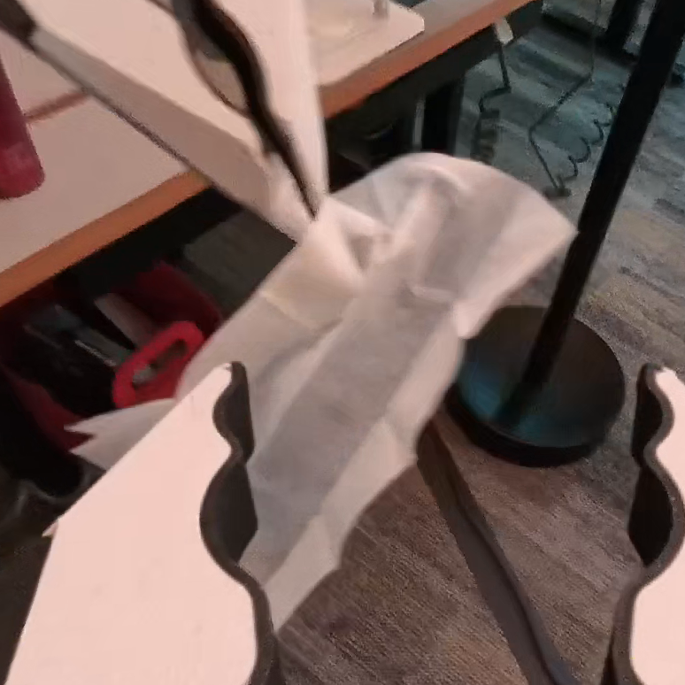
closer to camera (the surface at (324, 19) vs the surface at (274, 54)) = The surface at (274, 54)
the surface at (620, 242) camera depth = 1.8 metres
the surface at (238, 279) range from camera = 1.7 metres
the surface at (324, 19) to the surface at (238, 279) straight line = 0.8 metres
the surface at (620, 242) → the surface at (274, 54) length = 1.8 metres
